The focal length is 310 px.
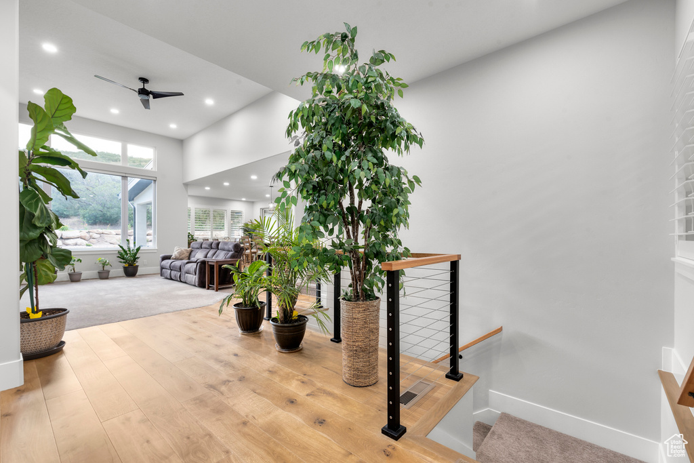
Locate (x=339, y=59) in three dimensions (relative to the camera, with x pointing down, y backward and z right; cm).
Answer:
(-107, -191, -4)

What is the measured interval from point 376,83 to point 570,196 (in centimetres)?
183

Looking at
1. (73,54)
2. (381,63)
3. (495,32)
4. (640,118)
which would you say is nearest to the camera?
(381,63)

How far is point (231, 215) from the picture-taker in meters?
12.5

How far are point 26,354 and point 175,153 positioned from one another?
278 inches

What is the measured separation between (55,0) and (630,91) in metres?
5.68

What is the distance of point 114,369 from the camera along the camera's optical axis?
2.24m

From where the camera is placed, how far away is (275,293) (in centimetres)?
252

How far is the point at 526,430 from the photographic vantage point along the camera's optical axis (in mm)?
2506

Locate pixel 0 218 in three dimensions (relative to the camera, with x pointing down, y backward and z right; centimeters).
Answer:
(-8, -194, -220)

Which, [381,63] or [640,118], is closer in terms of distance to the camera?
[381,63]

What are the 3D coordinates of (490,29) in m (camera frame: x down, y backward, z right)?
(-1.67, -2.53, 1.19)

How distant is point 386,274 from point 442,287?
1872 millimetres

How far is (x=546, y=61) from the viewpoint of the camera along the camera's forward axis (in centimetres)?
257

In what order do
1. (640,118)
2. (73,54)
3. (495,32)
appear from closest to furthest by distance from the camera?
(640,118), (495,32), (73,54)

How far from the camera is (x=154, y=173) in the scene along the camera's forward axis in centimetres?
795

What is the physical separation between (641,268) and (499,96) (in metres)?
1.77

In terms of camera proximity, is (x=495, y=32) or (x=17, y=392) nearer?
(x=17, y=392)

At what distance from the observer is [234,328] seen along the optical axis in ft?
10.6

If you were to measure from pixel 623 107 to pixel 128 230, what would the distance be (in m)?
9.44

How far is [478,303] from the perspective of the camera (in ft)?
9.57

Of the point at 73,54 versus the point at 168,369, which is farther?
the point at 73,54

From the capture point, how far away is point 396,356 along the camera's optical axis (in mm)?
1553
